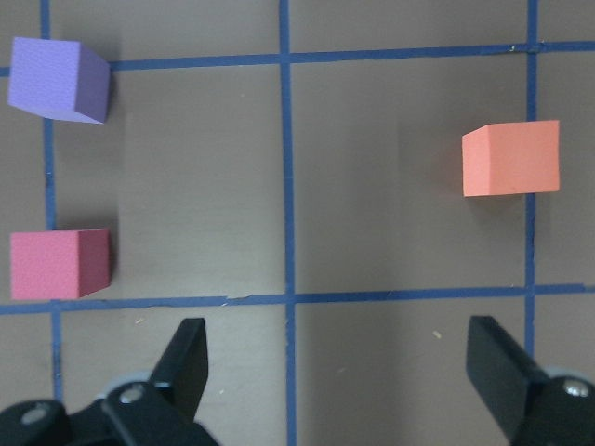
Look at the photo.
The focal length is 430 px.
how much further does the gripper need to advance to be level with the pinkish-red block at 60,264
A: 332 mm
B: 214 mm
B
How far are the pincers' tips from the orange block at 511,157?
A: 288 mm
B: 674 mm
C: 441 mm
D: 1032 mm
A
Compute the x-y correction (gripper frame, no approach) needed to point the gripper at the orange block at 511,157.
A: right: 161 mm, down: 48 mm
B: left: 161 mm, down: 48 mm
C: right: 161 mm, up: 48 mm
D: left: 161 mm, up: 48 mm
C
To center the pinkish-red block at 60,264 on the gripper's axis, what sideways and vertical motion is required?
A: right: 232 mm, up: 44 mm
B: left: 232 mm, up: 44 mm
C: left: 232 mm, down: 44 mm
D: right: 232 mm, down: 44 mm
C
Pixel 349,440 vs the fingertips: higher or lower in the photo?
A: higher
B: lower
B
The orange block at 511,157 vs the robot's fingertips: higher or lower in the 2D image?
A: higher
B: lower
A
